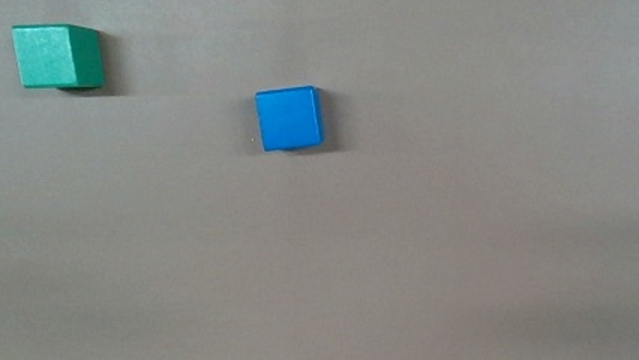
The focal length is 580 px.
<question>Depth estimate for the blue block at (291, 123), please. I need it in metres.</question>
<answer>0.497 metres.</answer>
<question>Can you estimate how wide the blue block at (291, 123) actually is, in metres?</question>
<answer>0.052 metres.</answer>
